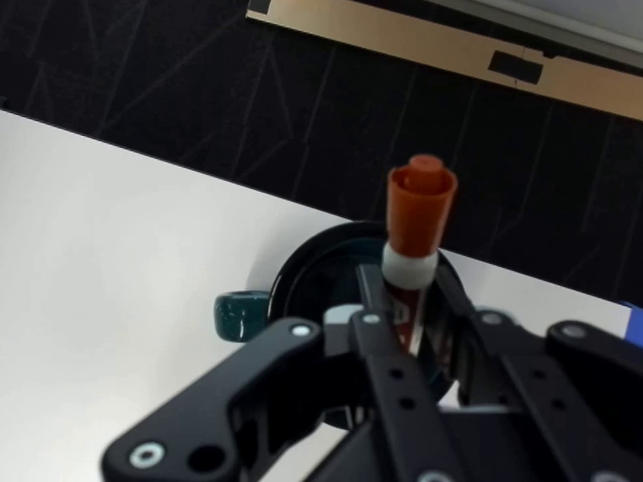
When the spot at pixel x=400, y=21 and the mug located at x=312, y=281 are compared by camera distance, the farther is the spot at pixel x=400, y=21.
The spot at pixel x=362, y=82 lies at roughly 112.1 centimetres from the camera.
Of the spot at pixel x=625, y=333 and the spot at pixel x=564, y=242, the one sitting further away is the spot at pixel x=564, y=242.
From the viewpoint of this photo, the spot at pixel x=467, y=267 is 34.0 centimetres away.
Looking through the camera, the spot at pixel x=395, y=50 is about 113.1 centimetres away.
